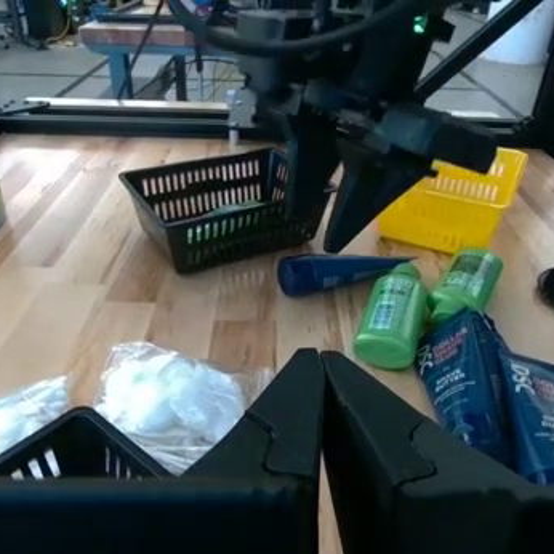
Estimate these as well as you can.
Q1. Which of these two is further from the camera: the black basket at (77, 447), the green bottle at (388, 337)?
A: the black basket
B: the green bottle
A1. B

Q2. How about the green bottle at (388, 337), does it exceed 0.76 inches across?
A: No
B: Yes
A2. B

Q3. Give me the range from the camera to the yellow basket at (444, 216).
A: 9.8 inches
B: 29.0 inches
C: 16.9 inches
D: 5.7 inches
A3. C

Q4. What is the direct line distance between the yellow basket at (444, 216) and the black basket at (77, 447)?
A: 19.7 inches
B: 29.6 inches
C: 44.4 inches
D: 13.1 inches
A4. D

